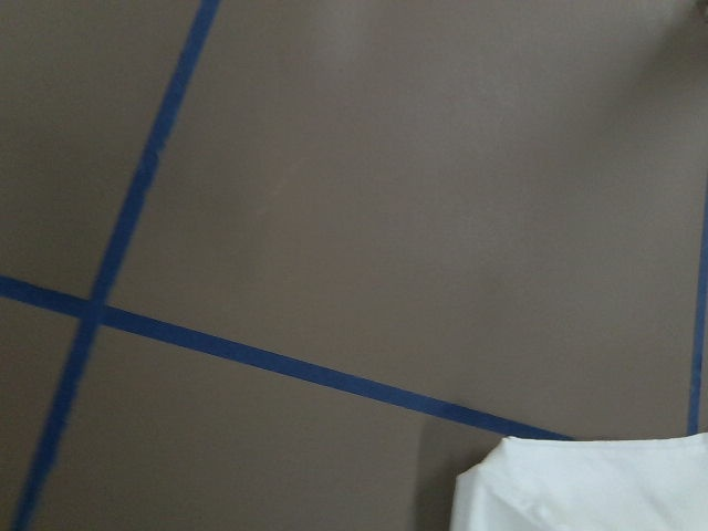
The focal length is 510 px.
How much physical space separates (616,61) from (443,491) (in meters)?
0.340

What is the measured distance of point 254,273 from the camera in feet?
0.939

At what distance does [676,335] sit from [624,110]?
0.172 m

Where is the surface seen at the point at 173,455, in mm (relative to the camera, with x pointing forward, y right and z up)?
(260, -92, -95)

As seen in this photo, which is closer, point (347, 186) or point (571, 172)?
point (347, 186)

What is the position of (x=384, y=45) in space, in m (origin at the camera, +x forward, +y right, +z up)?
(0.334, 0.019, 0.145)

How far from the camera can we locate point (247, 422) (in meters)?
0.273

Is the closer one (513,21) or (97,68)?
(97,68)

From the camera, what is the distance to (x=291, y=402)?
0.282 m

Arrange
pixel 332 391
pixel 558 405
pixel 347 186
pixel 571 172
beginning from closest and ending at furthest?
pixel 332 391 < pixel 347 186 < pixel 558 405 < pixel 571 172

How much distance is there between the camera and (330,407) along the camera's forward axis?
288 mm

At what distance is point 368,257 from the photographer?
1.012ft

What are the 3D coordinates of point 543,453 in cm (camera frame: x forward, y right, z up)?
(31.9, 11.7, -11.4)

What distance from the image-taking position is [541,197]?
1.159ft

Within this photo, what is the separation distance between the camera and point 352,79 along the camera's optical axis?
12.73 inches

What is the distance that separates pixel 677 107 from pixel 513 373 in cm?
26.2

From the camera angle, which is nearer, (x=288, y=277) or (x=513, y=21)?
(x=288, y=277)

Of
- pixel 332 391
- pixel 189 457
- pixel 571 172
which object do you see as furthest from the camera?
pixel 571 172

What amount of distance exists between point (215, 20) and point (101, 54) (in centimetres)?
6.7

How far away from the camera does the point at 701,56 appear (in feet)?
1.393

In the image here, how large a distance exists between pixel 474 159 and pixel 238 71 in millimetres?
159

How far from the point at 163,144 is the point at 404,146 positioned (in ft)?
0.473

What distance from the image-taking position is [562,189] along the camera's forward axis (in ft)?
1.180
